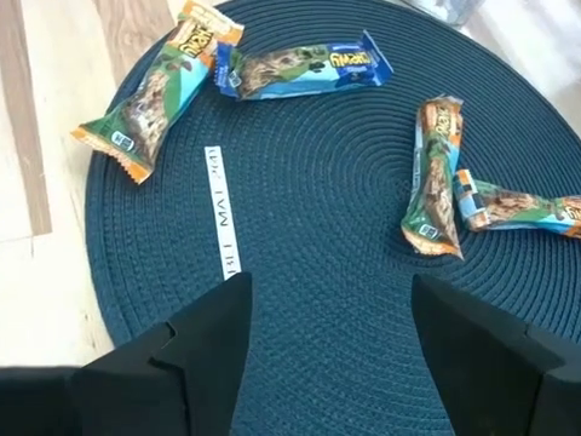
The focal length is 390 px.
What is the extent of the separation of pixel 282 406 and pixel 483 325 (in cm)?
13.6

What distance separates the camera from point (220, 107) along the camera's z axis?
0.252m

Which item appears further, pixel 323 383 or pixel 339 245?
pixel 339 245

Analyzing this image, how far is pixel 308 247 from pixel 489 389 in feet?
0.510

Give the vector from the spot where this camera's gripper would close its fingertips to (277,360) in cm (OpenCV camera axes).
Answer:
(-1.8, 5.1, 8.3)

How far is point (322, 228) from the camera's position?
231mm

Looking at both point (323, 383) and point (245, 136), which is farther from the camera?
point (245, 136)

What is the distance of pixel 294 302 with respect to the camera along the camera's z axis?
20.7 centimetres

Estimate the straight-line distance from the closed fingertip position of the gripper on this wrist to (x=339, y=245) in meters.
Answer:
0.121

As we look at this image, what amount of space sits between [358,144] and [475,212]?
0.086 meters

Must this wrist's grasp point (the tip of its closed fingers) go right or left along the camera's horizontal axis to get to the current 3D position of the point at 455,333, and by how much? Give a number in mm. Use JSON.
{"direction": "right", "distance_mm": 23}

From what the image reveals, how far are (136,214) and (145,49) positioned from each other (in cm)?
12.5

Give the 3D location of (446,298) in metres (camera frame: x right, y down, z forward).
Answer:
(0.035, 0.018, 0.087)

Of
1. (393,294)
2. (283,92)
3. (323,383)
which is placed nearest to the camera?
(323,383)

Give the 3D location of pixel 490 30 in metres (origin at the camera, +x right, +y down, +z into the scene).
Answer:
(0.193, -0.180, 0.374)

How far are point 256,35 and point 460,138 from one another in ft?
0.558

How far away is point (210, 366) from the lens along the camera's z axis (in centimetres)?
7.1

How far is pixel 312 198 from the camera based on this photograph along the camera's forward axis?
0.783 ft

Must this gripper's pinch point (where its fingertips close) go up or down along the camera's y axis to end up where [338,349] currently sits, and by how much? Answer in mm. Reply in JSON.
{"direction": "down", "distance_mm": 49}

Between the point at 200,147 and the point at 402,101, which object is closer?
the point at 200,147

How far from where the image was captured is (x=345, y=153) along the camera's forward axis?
26.1cm

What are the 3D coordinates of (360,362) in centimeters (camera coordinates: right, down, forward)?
(3.6, 7.4, 20.2)

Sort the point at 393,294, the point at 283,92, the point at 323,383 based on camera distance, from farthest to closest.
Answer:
the point at 283,92
the point at 393,294
the point at 323,383

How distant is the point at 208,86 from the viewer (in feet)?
0.841

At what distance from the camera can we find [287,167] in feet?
0.801

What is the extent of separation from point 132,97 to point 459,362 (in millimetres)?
208

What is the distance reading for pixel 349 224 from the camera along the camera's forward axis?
0.237 meters
